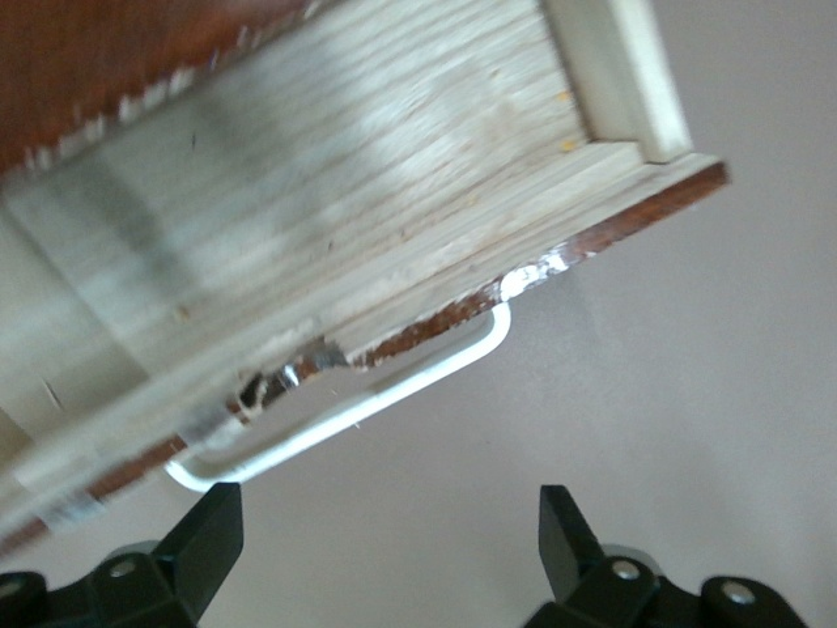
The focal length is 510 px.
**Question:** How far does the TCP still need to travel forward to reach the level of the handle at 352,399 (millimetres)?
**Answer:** Approximately 65 millimeters.

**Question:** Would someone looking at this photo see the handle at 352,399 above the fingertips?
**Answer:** Yes.

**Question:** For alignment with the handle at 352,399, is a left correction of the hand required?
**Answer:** Yes.

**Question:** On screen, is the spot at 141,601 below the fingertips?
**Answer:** Yes.

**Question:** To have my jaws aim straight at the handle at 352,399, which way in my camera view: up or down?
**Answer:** Up.

